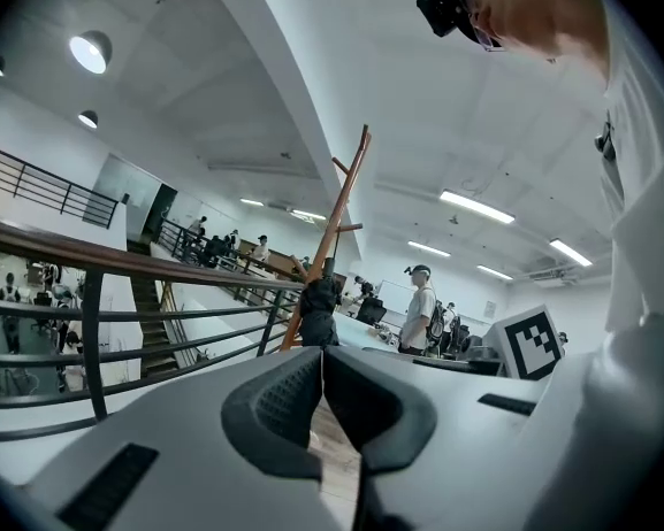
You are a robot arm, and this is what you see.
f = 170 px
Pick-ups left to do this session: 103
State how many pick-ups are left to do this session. There are 103 pick-ups left to do this session.
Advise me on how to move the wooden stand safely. Take off the dark item hanging on it first, then hold the main pole firmly and keep it upright as you move it.
Now determine: pixel (381,121) or pixel (305,102), which is farther from the camera? pixel (381,121)
When you look at this photo, can you tell me which of the two, pixel (387,200) or the point at (319,314), is positioned farther away from the camera that took it? pixel (387,200)
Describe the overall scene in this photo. This is a bright indoor space with white walls, ceiling lights and a railing along the left side. A wooden stand with something dark hanging on it is near the middle, and several people are in the background. Part of a person in light clothing is close to the camera on the right.
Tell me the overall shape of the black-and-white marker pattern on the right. The marker pattern is roughly square.
